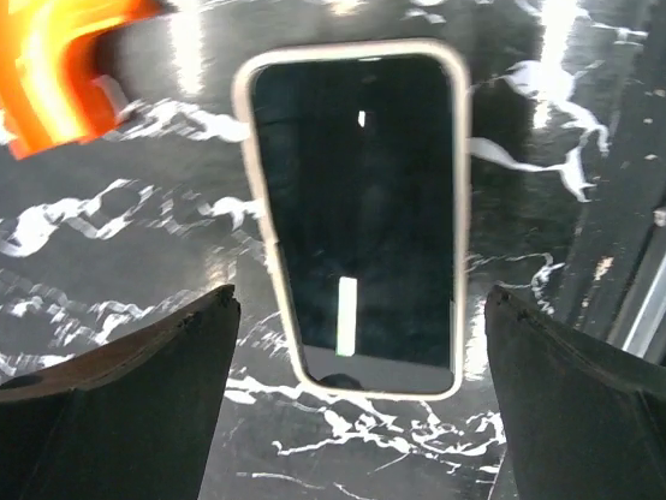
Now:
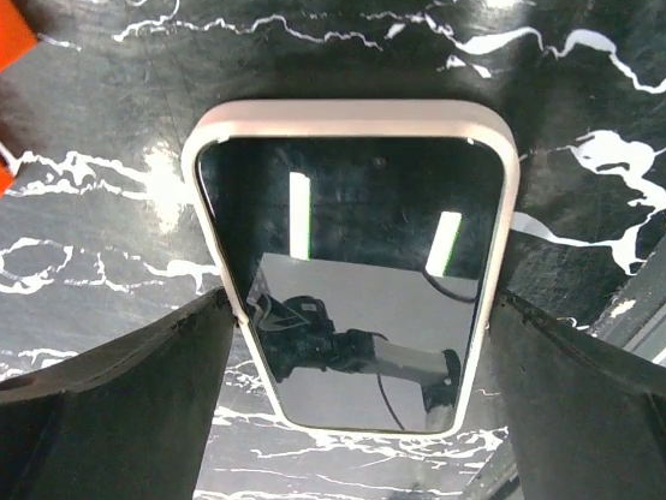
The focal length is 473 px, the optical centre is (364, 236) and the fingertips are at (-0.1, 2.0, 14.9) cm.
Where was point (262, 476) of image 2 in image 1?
[282, 485]
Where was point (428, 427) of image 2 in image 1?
[428, 385]
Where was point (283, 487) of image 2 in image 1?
out of view
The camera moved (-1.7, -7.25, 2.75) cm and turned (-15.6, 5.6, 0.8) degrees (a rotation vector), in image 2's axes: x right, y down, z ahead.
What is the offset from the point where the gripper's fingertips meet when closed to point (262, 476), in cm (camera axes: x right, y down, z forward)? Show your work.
In image 1: (282, 485)
Lens distortion: small
With the camera's turn undone = (282, 485) rotated by (15.6, -5.6, -0.8) degrees = (246, 342)
Shift in y = 342 − 476 = -134 px
Pixels from centre = 342 − 236 = 106 px
Depth = (focal length × move down − pixels from centre × move ahead) ÷ shift = (473 × (-7.25) − 106 × 2.75) ÷ (-134) = (-3429.25 − 291.5) ÷ (-134) = -3720.75 ÷ (-134) = 27.8 cm
Right of the camera = (x − centre x) × depth ÷ focal length = (262 − 364) × 27.8 ÷ 473 = -6.0 cm
Down from the camera = (y − centre y) × depth ÷ focal length = (476 − 236) × 27.8 ÷ 473 = 14.1 cm
Offset = (right, down, depth) − fingertips = (-6.0, 14.1, 27.8) − (-0.1, 2.0, 14.9) = (-5.9, 12.1, 12.9) cm
Between the fingers? no
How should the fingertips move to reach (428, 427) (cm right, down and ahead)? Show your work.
In image 1: (428, 385)
Lens distortion: small
With the camera's turn undone = (428, 385) rotated by (15.6, -5.6, -0.8) degrees = (380, 250)
Shift in y = 250 − 427 = -177 px
Pixels from centre = 250 − 236 = 14 px
Depth = (focal length × move down − pixels from centre × move ahead) ÷ shift = (473 × (-7.25) − 14 × 2.75) ÷ (-177) = (-3429.25 − 38.5) ÷ (-177) = -3467.75 ÷ (-177) = 19.6 cm
Right of the camera = (x − centre x) × depth ÷ focal length = (428 − 364) × 19.6 ÷ 473 = 2.7 cm
Down from the camera = (y − centre y) × depth ÷ focal length = (427 − 236) × 19.6 ÷ 473 = 7.9 cm
Offset = (right, down, depth) − fingertips = (2.7, 7.9, 19.6) − (-0.1, 2.0, 14.9) = (2.8, 5.9, 4.7) cm
Between the fingers? no
